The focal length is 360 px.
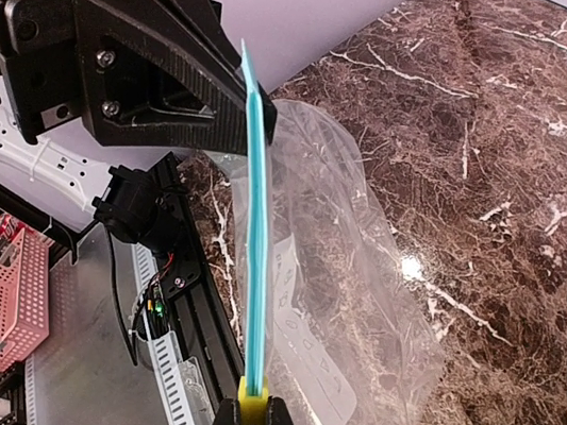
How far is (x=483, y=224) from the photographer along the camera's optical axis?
338 millimetres

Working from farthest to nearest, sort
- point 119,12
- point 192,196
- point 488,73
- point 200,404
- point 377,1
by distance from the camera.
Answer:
1. point 377,1
2. point 192,196
3. point 488,73
4. point 200,404
5. point 119,12

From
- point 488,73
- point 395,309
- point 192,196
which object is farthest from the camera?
point 192,196

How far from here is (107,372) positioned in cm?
46.3

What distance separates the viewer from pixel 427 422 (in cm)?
26.8

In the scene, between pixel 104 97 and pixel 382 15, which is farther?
pixel 382 15

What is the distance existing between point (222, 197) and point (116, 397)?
0.338 m

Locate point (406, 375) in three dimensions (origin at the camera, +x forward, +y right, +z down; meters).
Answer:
(0.300, 0.116, 0.148)

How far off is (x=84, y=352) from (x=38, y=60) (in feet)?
1.822

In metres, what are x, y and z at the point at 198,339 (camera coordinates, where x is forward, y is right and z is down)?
(0.422, -0.104, 0.157)

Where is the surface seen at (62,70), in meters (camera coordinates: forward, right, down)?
(0.111, -0.081, -0.054)

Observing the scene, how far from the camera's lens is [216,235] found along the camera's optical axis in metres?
0.504

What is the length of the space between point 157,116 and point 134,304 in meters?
0.459

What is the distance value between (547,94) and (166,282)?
22.76 inches

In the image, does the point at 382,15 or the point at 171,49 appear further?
the point at 382,15

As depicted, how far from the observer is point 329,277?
39.4 centimetres

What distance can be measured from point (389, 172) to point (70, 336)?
23.04 inches

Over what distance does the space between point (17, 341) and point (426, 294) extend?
2.294 feet

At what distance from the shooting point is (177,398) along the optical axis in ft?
1.280

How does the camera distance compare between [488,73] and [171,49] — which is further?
[488,73]

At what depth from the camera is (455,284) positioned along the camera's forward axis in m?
0.323

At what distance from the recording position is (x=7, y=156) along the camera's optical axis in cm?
34.9

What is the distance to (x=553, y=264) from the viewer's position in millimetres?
282
